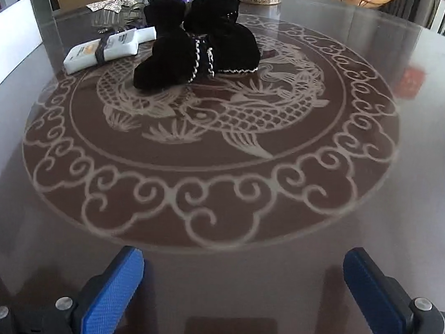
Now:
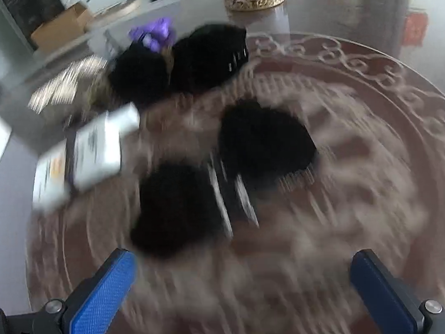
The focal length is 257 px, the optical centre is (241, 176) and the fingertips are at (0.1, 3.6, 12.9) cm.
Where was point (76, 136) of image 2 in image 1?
[109, 36]
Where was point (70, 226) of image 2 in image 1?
[85, 79]
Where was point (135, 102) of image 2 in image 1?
[155, 28]
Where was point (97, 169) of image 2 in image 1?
[122, 49]
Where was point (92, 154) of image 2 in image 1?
[121, 43]
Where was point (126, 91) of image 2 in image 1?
[152, 20]
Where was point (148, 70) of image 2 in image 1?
[173, 9]
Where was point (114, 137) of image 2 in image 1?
[137, 39]
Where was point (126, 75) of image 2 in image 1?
[156, 9]
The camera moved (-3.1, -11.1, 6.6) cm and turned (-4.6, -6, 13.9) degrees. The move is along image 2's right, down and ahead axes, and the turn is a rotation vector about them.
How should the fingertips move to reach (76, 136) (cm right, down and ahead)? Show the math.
In image 1: (109, 36)
Lens distortion: too large to triangulate
Depth by eye ≈ 17.5 cm
Right of the camera ≈ -13.4 cm
Down from the camera ≈ -3.3 cm
Offset = (right, down, depth) - fingertips = (-13.4, -3.3, 17.5) - (0.1, 3.6, 12.9) = (-13.5, -6.9, 4.6) cm
Would the fingertips close on that exact spot? no
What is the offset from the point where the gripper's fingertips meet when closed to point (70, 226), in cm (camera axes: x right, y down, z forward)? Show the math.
In image 1: (85, 79)
Lens distortion: too large to triangulate
Depth by eye ≈ 15.3 cm
Right of the camera ≈ -12.4 cm
Down from the camera ≈ 3.6 cm
Offset = (right, down, depth) - fingertips = (-12.4, 3.6, 15.3) - (0.1, 3.6, 12.9) = (-12.5, 0.0, 2.4) cm
Would the fingertips close on that exact spot? no
